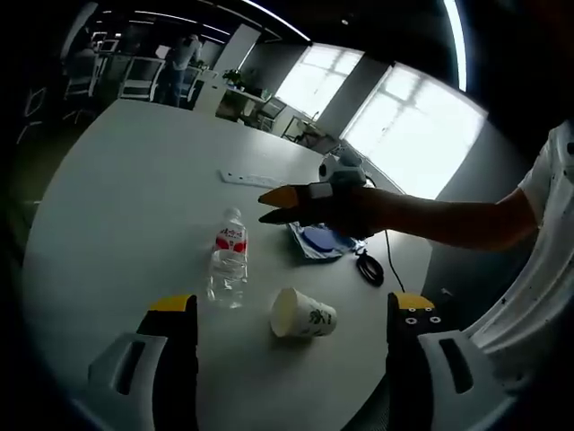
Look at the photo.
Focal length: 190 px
Q1. Which one is more distant from the lens: the white power strip at (251, 180) or the paper cup at (302, 314)?
A1. The white power strip

Q2. Looking at this photo, is point (258, 241) or point (452, 257) farther from where the picture was taken?
A2. Point (452, 257)

Q3. Does point (378, 86) or the white table at (134, 180) sit farther from the camera?
A3. Point (378, 86)

Q4. Point (313, 114) — depth in inches? No need to be exact.
A4. 131 in

